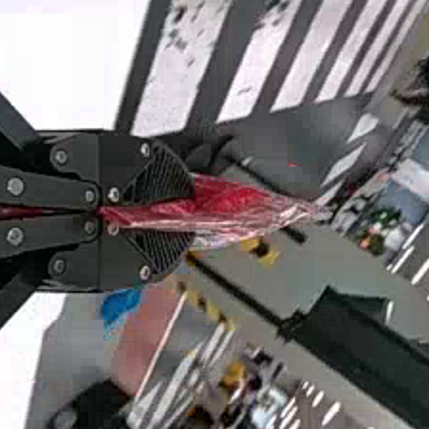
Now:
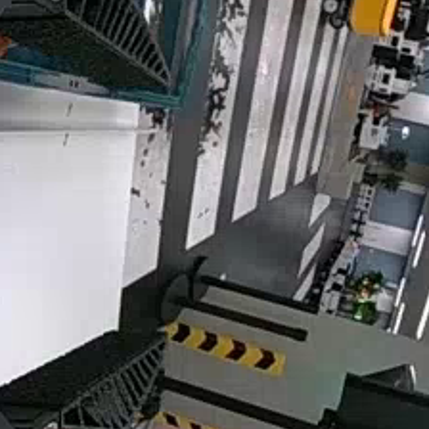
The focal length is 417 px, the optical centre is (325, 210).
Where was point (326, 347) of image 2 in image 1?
[320, 258]
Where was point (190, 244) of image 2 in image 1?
[223, 117]
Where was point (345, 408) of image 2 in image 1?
[314, 317]
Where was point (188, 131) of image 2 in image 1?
[251, 0]
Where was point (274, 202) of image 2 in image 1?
[320, 105]
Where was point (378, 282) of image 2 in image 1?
[395, 219]
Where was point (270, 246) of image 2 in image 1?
[302, 148]
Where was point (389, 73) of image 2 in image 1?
out of view
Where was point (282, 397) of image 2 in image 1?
[265, 287]
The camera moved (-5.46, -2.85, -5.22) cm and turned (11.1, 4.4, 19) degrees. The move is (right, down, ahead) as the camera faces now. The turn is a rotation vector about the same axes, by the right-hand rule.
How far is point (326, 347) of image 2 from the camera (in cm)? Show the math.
Same point in image 1: (320, 258)
Lens distortion: small
With the camera's turn undone = (320, 258) rotated by (-11.1, -4.4, -19) degrees = (318, 346)
Disparity in x = 318 - 326 = -8 px, too small to triangulate
Estimated depth: about 282.1 cm
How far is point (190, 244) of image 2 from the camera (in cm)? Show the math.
Same point in image 1: (223, 117)
Lens distortion: small
With the camera's turn undone = (223, 117) rotated by (-11.1, -4.4, -19) degrees = (179, 240)
Disparity in x = 179 - 190 = -11 px
Pixels from centre = 179 - 325 = -146 px
Depth = (focal length * move right - pixels from centre * move ahead) / disparity = (417 * (-5.46) - (-146) * (-5.22)) / (-11) = (-2276.82 - 762.12) / (-11) = -3038.94 / (-11) = 276.3 cm
